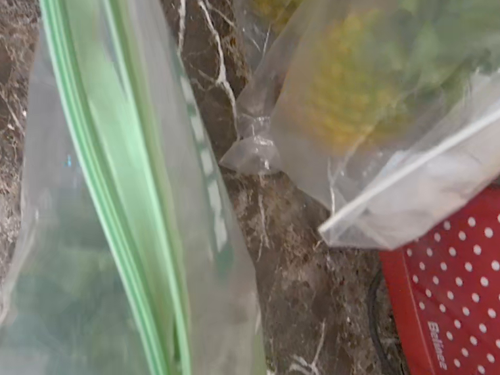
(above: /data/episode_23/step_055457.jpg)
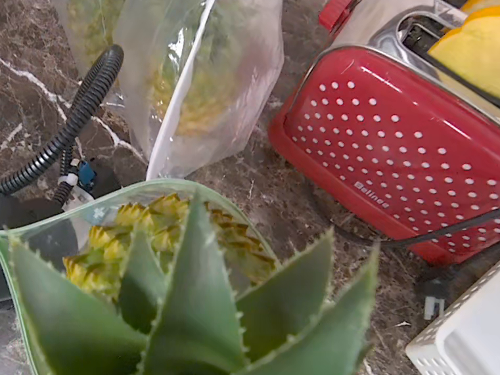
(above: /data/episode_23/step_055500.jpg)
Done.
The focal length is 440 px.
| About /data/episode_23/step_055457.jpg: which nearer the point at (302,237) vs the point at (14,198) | the point at (14,198) |
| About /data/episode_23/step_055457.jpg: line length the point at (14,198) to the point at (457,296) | 377 millimetres |
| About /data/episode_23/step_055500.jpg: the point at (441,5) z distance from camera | 436 millimetres |
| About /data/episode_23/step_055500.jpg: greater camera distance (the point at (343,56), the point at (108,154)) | the point at (108,154) |
